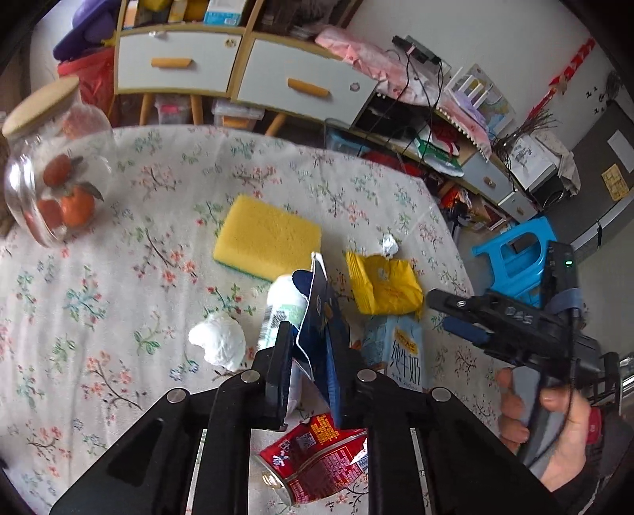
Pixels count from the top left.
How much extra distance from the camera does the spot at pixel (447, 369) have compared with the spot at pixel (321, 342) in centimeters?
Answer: It's 14.9 centimeters deeper.
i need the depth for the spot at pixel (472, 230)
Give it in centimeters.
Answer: It's 118.6 centimeters away.
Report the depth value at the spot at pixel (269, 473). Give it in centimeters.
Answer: 13.7 centimeters, roughly.
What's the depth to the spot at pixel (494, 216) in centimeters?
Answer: That's 125.1 centimeters.
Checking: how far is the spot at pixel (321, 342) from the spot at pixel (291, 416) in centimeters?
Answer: It's about 11.1 centimeters.
